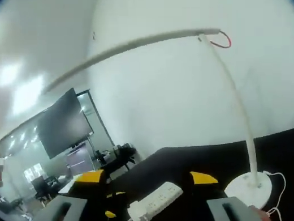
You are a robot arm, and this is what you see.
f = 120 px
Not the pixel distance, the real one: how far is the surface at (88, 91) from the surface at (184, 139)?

2.81 meters.

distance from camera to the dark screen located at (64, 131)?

0.75 meters.

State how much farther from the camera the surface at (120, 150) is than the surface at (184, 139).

0.82 meters.

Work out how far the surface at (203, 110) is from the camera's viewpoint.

0.55 meters.

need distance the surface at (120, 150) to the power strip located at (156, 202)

1.34 meters.

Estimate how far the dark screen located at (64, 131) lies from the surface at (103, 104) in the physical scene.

1.39 meters.

